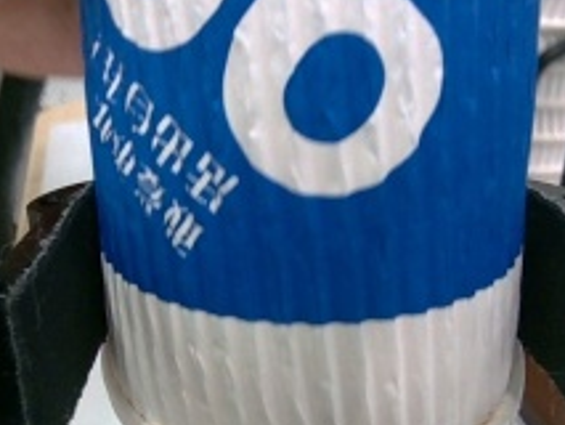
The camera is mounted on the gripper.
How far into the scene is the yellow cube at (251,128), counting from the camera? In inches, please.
Not in the image.
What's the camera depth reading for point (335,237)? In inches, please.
3 inches.
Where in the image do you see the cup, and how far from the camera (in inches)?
(309,131), 3 inches
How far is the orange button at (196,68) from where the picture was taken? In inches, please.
No orange button visible.
